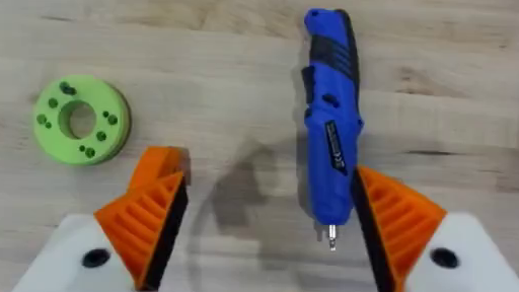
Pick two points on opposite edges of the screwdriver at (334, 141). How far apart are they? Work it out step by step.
Actual span: about 20.1 cm
Edge pixels: (327, 10), (340, 225)
Span in pixels = sqrt((340 - 327)^2 + (225 - 10)^2) = 215 px
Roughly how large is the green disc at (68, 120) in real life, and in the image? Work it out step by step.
Actual span: about 9.2 cm
Edge pixels: (32, 120), (129, 120)
Span in pixels = 129 - 32 = 97 px
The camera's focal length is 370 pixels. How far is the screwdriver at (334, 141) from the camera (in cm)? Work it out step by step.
Distance = focal length * actual span / span in pixels = 370 * 20.1 / 215 = 34.6 cm
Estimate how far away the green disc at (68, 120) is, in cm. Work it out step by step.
Distance = focal length * actual span / span in pixels = 370 * 9.2 / 97 = 35.1 cm
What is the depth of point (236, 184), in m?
0.378
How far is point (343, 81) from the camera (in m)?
0.343
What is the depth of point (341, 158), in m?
0.334
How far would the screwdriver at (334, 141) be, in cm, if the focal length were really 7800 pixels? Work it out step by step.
Distance = focal length * actual span / span in pixels = 7800 * 20.1 / 215 = 729.2 cm
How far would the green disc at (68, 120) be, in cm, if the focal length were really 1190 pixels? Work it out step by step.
Distance = focal length * actual span / span in pixels = 1190 * 9.2 / 97 = 112.9 cm
